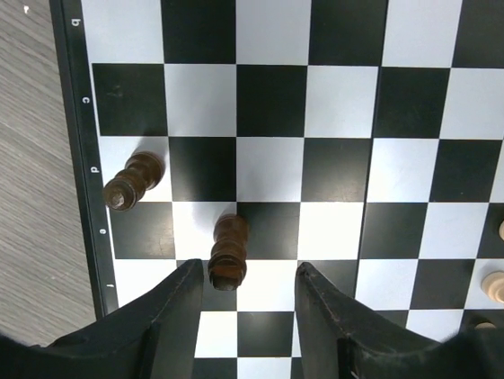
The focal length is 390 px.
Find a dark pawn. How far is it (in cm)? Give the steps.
Pixel: (140, 175)
Edge pixels: (120, 171), (145, 192)
Apparent size = √((145 - 120)² + (192 - 171)²) = 33 px
Real size ≈ 1.3 cm
Depth = focal length × real size / apparent size = 390 × 1.3 / 33 = 15.4 cm
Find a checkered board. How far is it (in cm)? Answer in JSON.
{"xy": [333, 112], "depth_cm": 17.8}
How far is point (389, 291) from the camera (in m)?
0.212
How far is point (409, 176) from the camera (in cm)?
19.0
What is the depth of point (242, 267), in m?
0.152
